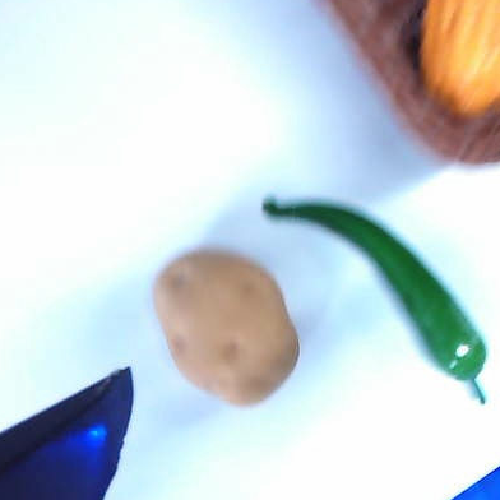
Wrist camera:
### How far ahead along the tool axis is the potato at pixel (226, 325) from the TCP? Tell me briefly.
Close to 146 mm.

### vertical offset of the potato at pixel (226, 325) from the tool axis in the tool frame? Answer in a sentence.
Shift 56 mm down.

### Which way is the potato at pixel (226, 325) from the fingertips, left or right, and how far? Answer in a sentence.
It comes to 52 mm left.

